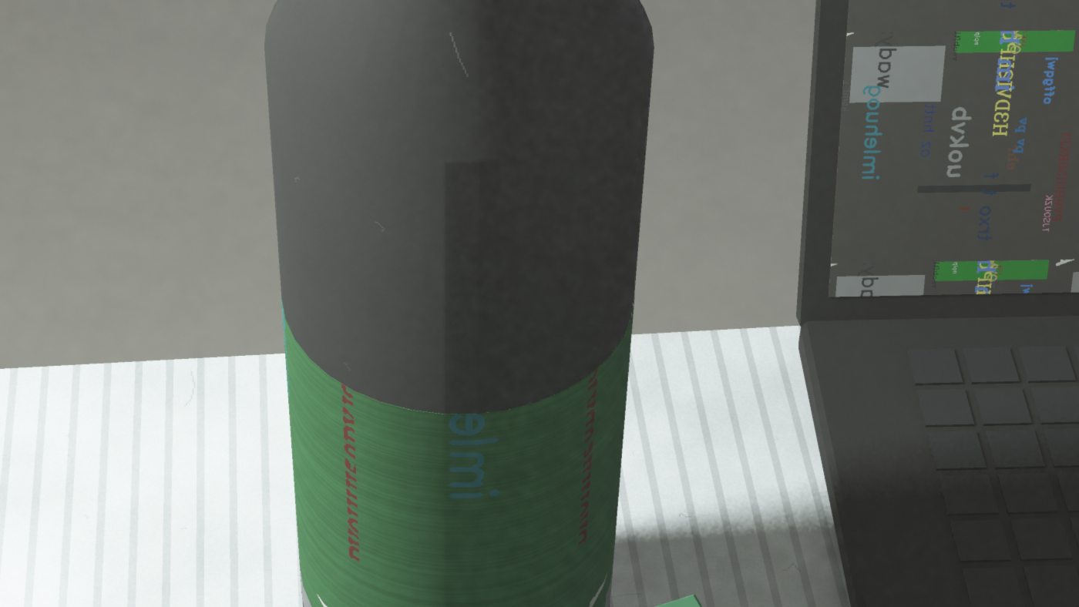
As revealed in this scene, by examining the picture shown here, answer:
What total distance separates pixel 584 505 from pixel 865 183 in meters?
0.213

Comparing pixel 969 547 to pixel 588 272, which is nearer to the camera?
pixel 588 272

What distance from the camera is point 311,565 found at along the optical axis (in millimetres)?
600

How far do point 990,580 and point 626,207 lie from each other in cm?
22.7

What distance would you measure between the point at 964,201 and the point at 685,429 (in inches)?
4.73

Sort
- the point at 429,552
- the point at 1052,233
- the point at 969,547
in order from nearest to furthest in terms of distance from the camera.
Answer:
1. the point at 429,552
2. the point at 969,547
3. the point at 1052,233

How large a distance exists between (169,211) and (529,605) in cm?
137.7

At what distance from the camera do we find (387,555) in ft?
1.862

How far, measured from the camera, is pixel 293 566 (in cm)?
69.2

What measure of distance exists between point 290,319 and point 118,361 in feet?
4.167

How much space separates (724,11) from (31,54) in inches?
25.75

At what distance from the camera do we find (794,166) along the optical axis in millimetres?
1983

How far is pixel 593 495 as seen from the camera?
57.4 centimetres

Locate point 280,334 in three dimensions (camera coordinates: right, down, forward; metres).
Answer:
(-0.210, 0.025, 1.809)

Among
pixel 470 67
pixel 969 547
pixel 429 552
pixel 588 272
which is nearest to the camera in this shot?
pixel 470 67

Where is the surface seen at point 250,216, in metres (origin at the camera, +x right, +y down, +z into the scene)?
(-0.247, -0.074, 1.913)

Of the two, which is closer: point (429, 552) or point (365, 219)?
point (365, 219)

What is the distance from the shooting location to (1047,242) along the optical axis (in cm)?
75.3

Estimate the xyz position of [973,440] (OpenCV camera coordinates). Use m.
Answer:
(0.140, 0.044, 0.720)

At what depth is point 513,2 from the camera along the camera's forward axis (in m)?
0.467

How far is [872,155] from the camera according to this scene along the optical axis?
73.5 cm

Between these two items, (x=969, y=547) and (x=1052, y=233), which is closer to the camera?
(x=969, y=547)

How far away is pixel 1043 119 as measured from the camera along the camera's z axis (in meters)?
0.734
